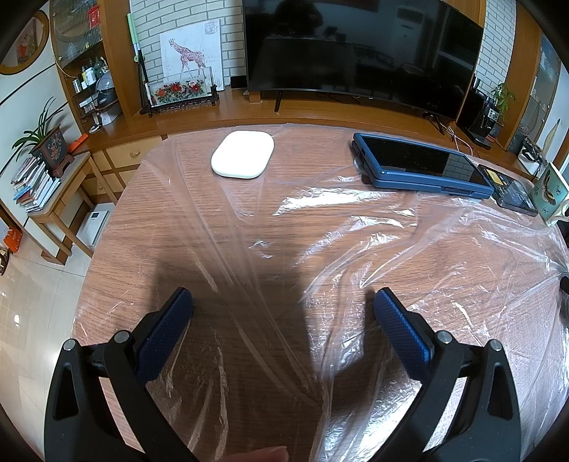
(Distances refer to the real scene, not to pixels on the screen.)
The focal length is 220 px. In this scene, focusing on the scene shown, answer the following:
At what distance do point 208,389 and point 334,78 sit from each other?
112.6 cm

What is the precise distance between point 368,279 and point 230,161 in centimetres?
12.7

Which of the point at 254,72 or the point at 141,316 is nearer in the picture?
the point at 141,316

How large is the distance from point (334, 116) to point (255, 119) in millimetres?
356

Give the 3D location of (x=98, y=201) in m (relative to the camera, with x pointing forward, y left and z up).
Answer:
(1.213, 1.395, 0.238)

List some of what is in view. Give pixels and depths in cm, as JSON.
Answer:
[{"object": "white oval case", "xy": [243, 154], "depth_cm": 16.1}, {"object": "round wooden table", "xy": [149, 227], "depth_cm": 13.8}]

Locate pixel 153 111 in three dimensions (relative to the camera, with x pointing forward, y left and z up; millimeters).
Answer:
(958, 741, 697)

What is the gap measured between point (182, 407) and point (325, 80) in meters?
1.134

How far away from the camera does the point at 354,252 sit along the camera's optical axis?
0.420ft

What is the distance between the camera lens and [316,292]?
0.114 metres

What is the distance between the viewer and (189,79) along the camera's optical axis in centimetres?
85.5

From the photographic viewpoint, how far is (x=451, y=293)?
109mm

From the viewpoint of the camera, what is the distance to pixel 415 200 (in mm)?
153

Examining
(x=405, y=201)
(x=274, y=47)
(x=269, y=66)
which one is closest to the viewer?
(x=405, y=201)

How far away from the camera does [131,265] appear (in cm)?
12.1

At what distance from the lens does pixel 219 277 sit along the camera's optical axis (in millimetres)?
118

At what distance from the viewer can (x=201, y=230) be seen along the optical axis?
0.137m

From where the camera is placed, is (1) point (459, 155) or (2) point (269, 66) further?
(2) point (269, 66)
